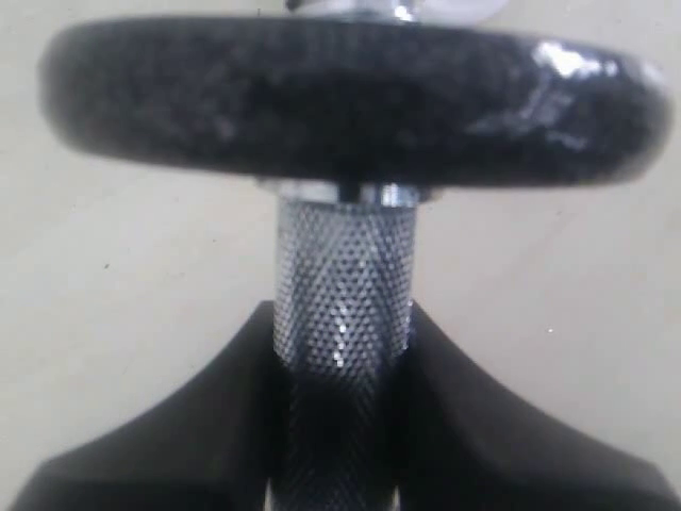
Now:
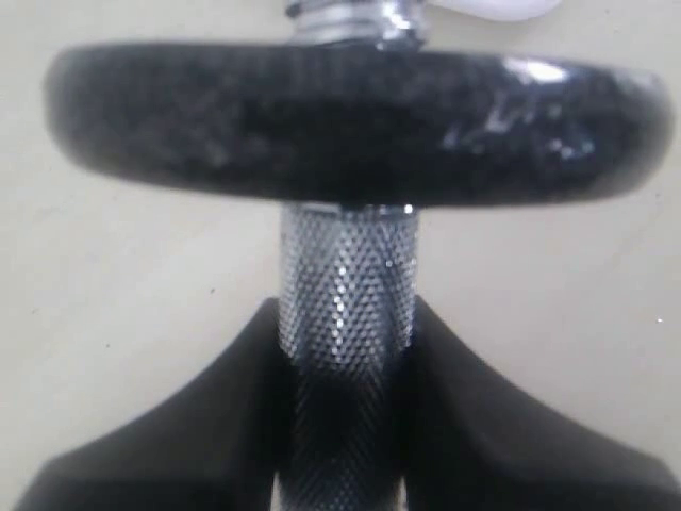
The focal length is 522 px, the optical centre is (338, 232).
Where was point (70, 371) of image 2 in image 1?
out of view
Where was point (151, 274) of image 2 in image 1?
[44, 229]
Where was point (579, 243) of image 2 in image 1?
[491, 239]
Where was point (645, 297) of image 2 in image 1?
[544, 296]
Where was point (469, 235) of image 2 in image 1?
hidden
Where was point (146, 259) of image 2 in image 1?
[40, 212]
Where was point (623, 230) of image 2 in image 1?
[531, 230]
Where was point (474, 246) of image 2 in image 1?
hidden
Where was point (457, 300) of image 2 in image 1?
hidden
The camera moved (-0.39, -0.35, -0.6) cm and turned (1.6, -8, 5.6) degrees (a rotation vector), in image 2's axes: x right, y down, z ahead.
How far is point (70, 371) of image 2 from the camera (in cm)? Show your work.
In image 1: out of view, so can't triangulate
Depth ~ 22.0 cm
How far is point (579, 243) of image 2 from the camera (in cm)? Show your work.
In image 1: (491, 239)
Lens distortion: small
Corrected for the turn = (491, 239) rotated by (-1.6, 8, -5.6) degrees = (575, 235)
Shift in y = 235 - 243 = -8 px, too small to triangulate
Depth ~ 21.9 cm
